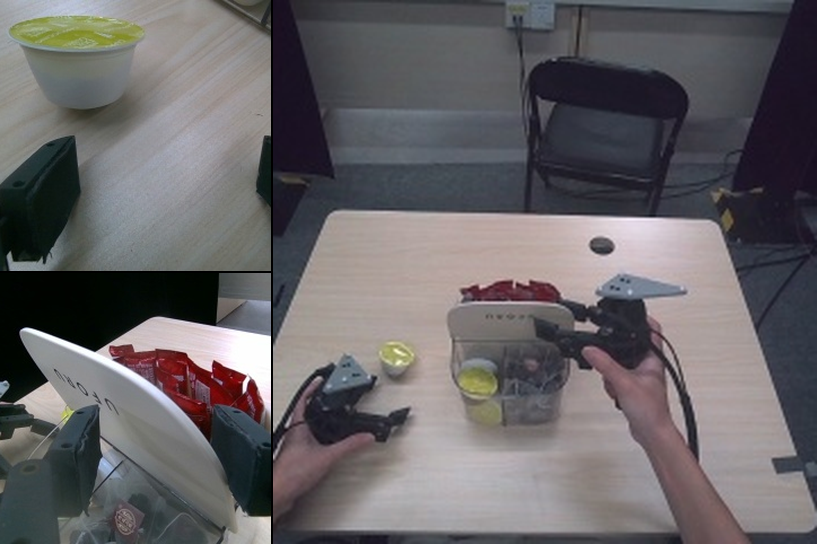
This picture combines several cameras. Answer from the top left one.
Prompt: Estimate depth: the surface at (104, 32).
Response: Around 9.7 cm

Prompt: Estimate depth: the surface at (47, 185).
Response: Around 6.9 cm

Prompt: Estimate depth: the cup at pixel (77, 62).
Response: Around 8.9 cm

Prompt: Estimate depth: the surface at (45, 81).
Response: Around 10.1 cm

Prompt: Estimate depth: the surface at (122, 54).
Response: Around 9.5 cm

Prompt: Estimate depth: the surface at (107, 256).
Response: Around 9.2 cm

